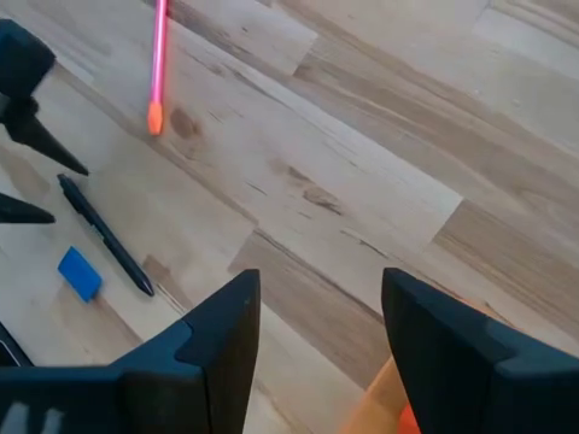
<question>Who is nearer to the camera, the spot at pixel x=411, y=297 or the spot at pixel x=69, y=192? Reply in plain English.</question>
<answer>Going with the spot at pixel x=411, y=297.</answer>
<question>Who is nearer to the camera, the spot at pixel x=508, y=252 or the spot at pixel x=317, y=223? Reply in plain English.</question>
<answer>Going with the spot at pixel x=508, y=252.</answer>
<question>Who is nearer to the camera, the spot at pixel x=437, y=174 or the spot at pixel x=451, y=406? Reply in plain English.</question>
<answer>Going with the spot at pixel x=451, y=406.</answer>
<question>Q: distance between the spot at pixel x=448, y=172 and the spot at pixel x=317, y=223? Reply in plain English.</question>
<answer>Looks like 0.088 meters.</answer>
<question>For this image, determine the depth of the spot at pixel x=448, y=172. Reply in plain English.</question>
<answer>0.240 meters.</answer>
